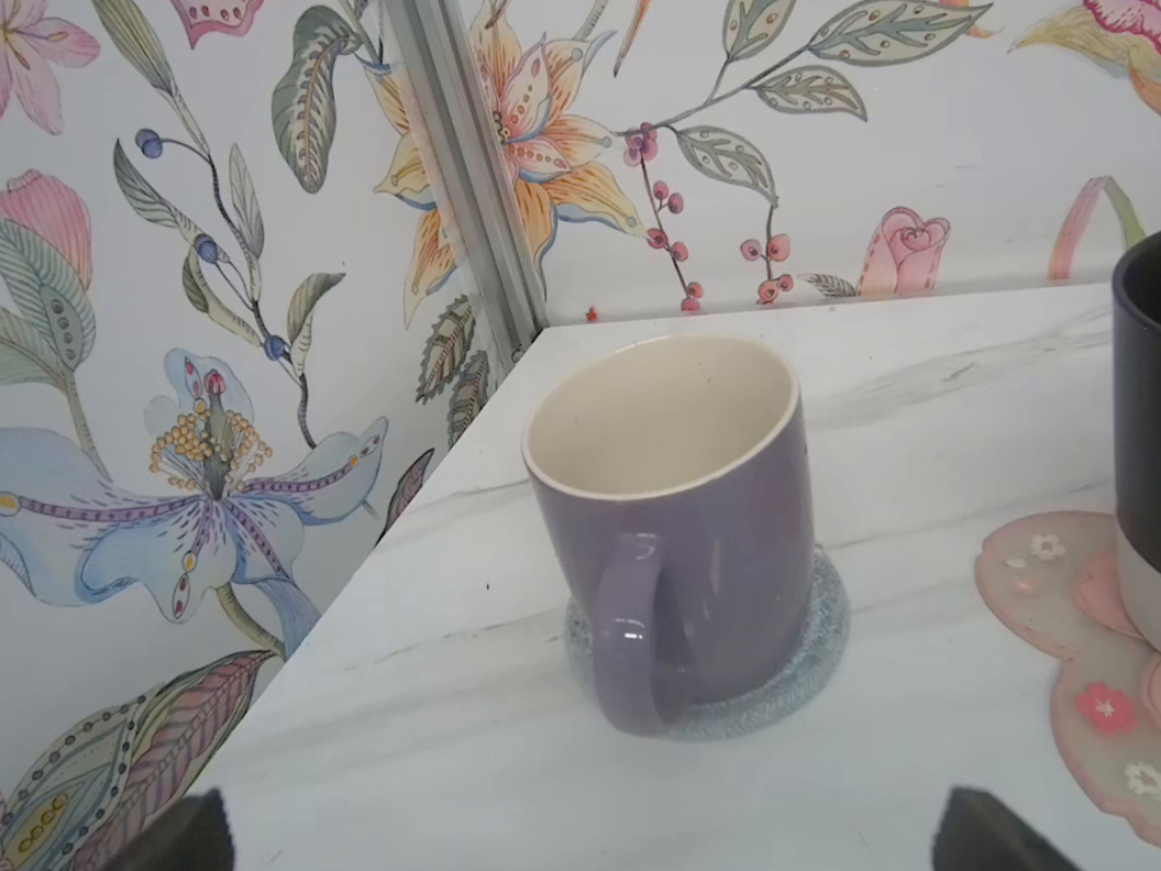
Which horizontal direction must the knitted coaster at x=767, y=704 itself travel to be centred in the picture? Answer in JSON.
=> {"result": "left"}
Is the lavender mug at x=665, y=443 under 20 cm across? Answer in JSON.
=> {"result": true}
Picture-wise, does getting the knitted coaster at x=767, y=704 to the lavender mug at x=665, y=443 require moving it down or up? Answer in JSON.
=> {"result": "up"}
